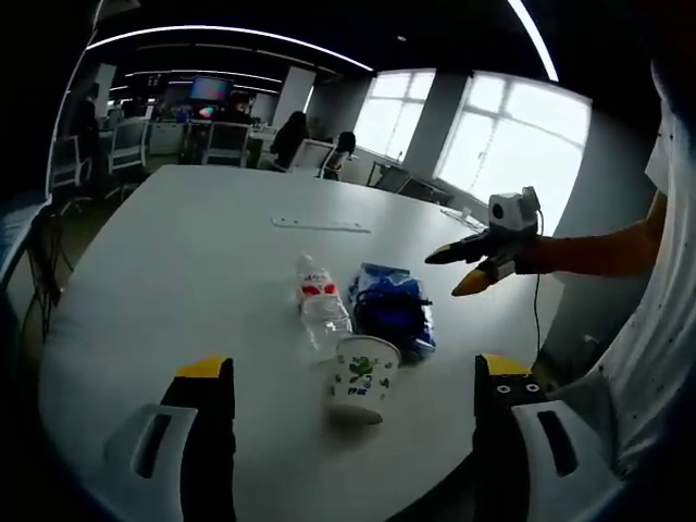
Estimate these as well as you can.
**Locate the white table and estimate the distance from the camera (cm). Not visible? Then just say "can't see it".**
196,272, 30.3 cm

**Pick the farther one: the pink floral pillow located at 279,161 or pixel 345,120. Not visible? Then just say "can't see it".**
can't see it

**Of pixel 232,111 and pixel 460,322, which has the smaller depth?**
pixel 460,322

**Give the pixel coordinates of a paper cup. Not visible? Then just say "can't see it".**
361,378

